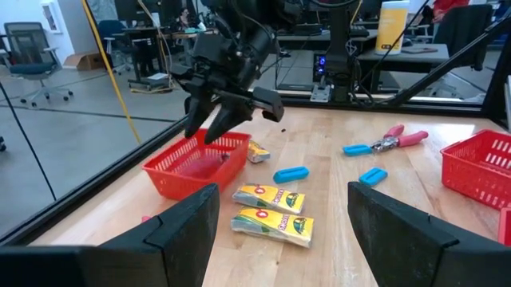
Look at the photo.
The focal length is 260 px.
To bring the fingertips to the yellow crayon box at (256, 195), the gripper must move 1.2 cm left, 12.7 cm down and 21.1 cm forward.
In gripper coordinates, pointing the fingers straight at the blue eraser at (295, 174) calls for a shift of 5.0 cm right and 12.8 cm down.
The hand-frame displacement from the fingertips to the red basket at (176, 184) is 12.1 cm left, 11.4 cm down and 21.6 cm forward.
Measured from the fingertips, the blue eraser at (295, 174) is 31.1 cm away.
